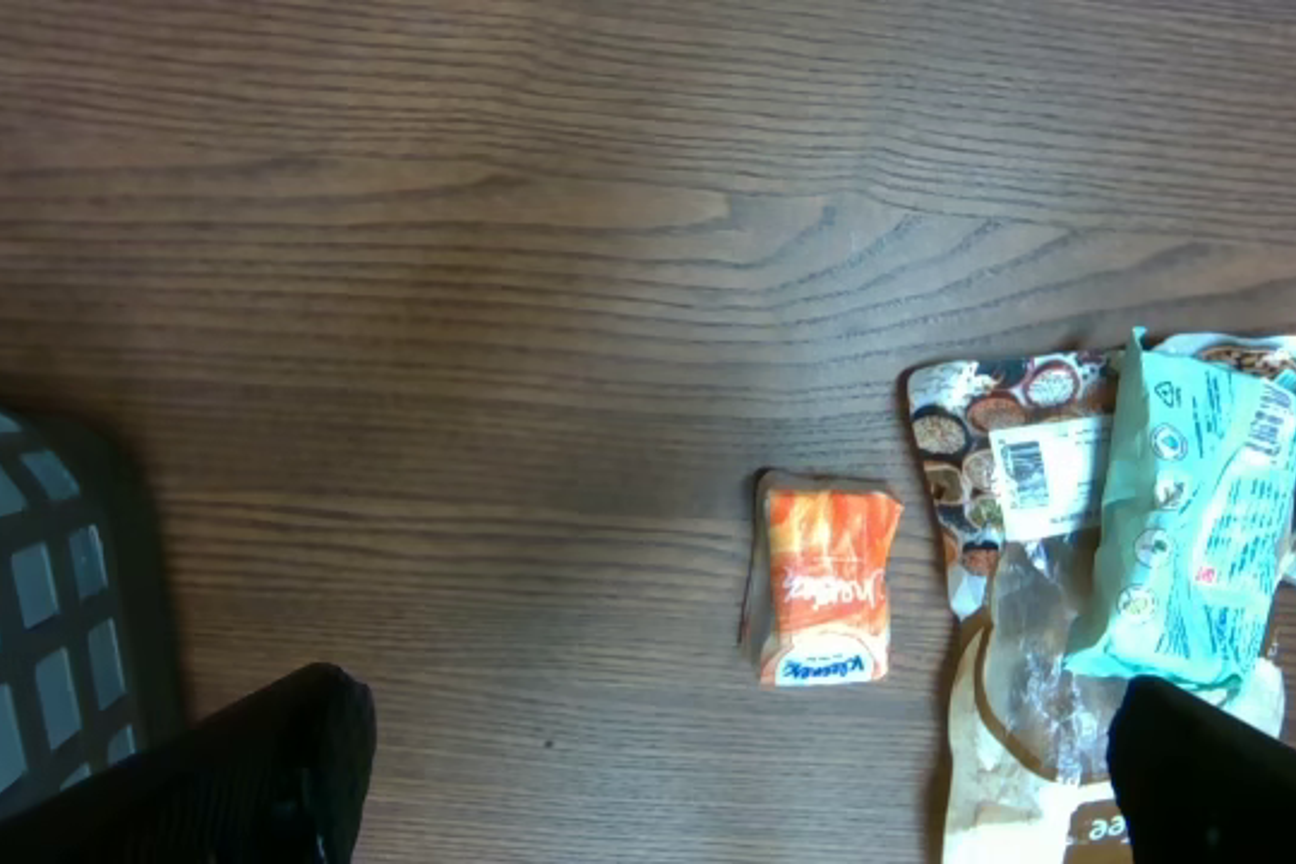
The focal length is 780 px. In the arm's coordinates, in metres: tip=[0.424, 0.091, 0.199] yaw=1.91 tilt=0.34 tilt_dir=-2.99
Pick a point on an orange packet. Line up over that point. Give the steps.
Orange packet: pixel (814, 603)
Spot straight below the gripper: (697, 457)
Offset right in the image ~ 0.041 m
Offset up in the image ~ -0.046 m
Image right, in the arm's axes = (cos(yaw), sin(yaw)) = (cos(1.91), sin(1.91)) = (-0.333, 0.943)
Image up, in the arm's axes = (-sin(yaw), cos(yaw)) = (-0.943, -0.333)
Move = offset right * image right + offset up * image up = 0.041 * (-0.333, 0.943) + (-0.046) * (-0.943, -0.333) = (0.030, 0.054) m
Target = tip + move = (0.424, 0.091) + (0.030, 0.054) = (0.454, 0.145) m
Length of the move = sqrt(0.030**2 + 0.054**2) = 0.062 m
Lined up already (within 0.02 m)? 0.062 >= 0.02, so no
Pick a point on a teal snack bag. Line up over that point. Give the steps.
Teal snack bag: pixel (1215, 397)
Spot straight below the gripper: (697, 457)
Offset right in the image ~ 0.174 m
Offset up in the image ~ 0.029 m
Image right, in the arm's axes = (cos(yaw), sin(yaw)) = (cos(1.91), sin(1.91)) = (-0.333, 0.943)
Image up, in the arm's axes = (-sin(yaw), cos(yaw)) = (-0.943, -0.333)
Move = offset right * image right + offset up * image up = 0.174 * (-0.333, 0.943) + 0.029 * (-0.943, -0.333) = (-0.085, 0.154) m
Target = tip + move = (0.424, 0.091) + (-0.085, 0.154) = (0.339, 0.245) m
Length of the move = sqrt((-0.085)**2 + 0.154**2) = 0.176 m
Lined up already (within 0.02 m)? 0.176 >= 0.02, so no
